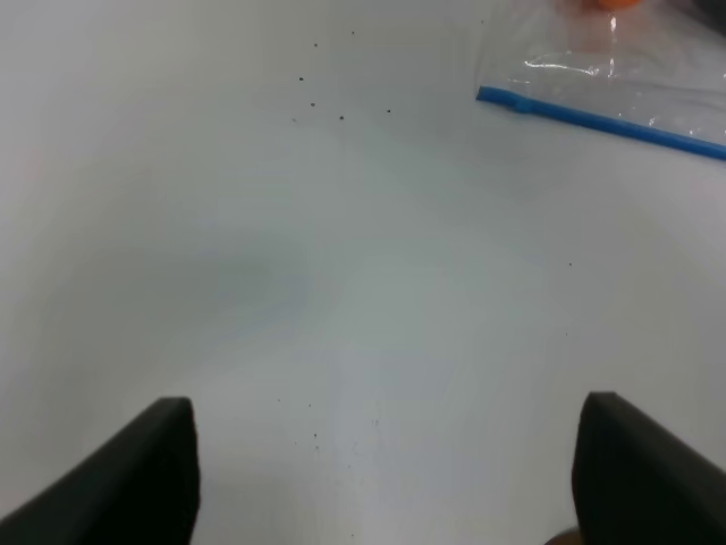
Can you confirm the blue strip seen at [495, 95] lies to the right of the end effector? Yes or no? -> Yes.
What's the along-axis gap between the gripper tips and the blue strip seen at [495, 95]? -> 40.9 cm.
